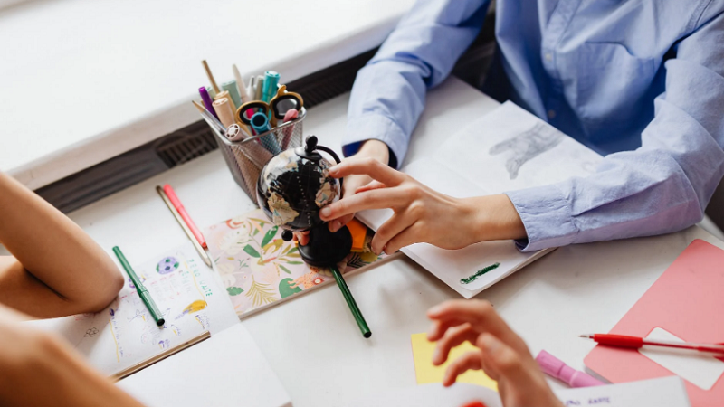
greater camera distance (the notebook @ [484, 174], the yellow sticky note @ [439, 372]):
The notebook
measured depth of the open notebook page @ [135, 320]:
48.7 centimeters
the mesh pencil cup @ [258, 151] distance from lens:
52.3 centimeters
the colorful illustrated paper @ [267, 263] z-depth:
51.9 centimeters
